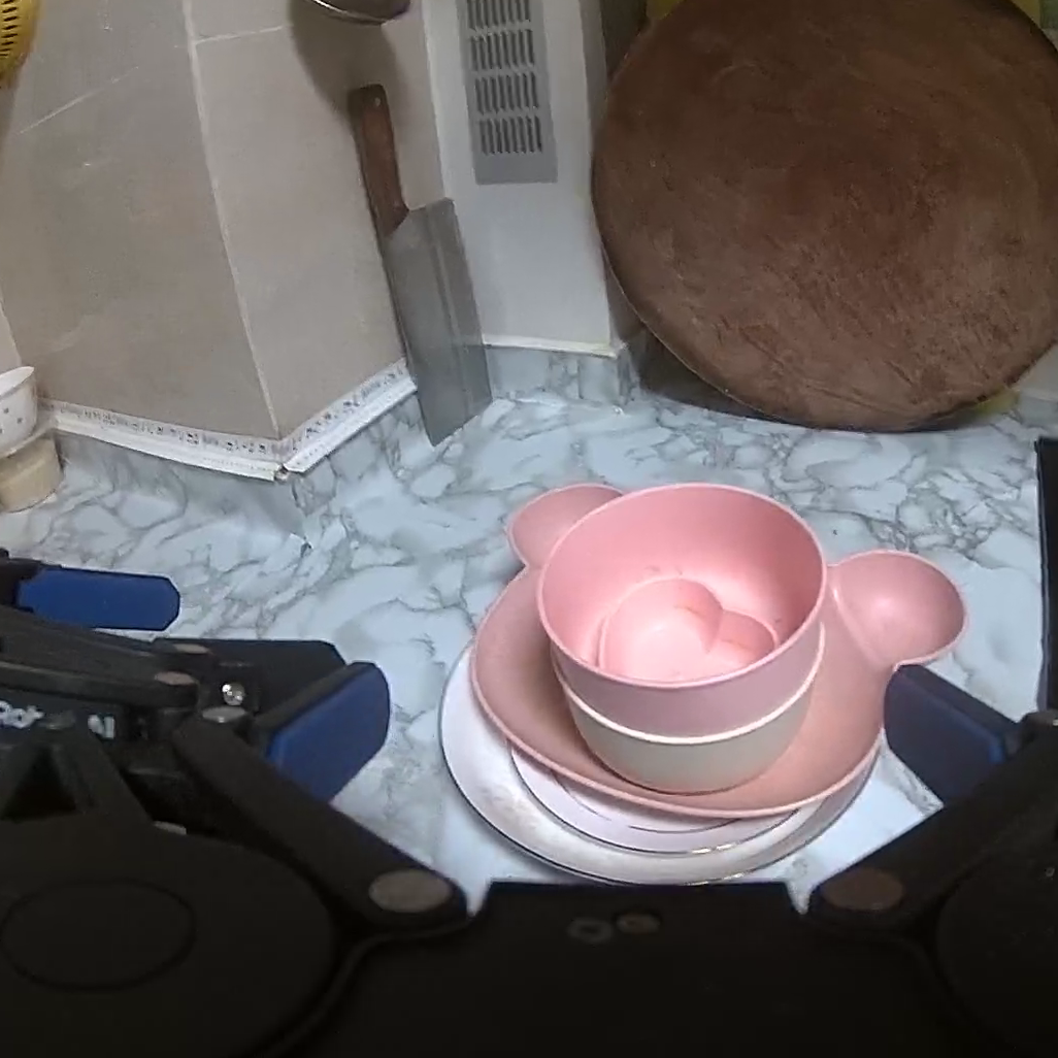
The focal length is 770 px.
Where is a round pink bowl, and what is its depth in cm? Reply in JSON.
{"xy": [728, 539], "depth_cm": 33.6}
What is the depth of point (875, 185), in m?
0.49
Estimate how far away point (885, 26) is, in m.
0.42
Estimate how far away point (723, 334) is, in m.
0.59
